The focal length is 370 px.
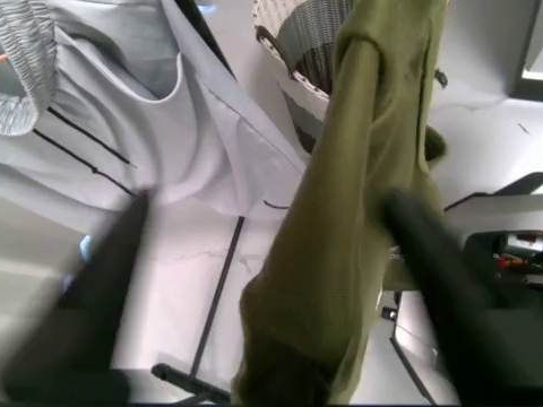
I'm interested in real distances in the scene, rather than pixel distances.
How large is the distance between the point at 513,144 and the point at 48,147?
3.737 feet

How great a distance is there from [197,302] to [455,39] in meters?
1.18

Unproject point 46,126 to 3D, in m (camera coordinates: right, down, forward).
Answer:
(-0.240, -0.083, 0.372)

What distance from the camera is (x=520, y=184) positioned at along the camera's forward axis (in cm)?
82.9

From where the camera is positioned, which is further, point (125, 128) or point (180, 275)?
point (180, 275)

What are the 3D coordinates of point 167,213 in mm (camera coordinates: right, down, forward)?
(-368, 35, 1287)

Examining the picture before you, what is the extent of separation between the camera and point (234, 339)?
1093 millimetres

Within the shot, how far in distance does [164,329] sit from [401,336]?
0.73 m

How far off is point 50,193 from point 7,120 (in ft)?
0.59

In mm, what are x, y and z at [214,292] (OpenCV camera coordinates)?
(-181, 282, 1155)

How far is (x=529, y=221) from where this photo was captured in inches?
30.79

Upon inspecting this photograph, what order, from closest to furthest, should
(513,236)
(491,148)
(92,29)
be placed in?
(92,29) → (513,236) → (491,148)

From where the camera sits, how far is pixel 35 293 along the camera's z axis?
44.65 inches

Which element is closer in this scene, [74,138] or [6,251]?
[74,138]

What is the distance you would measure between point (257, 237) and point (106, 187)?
713 millimetres

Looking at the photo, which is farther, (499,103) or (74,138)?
(499,103)

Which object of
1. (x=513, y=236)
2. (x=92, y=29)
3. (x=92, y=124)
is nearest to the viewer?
(x=92, y=29)

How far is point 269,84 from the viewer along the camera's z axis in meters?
1.35

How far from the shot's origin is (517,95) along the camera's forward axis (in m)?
1.11

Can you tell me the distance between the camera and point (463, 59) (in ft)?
3.93

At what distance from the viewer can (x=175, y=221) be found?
1279 mm

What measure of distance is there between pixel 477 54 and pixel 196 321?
1.20 m

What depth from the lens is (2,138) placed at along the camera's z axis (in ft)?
1.18
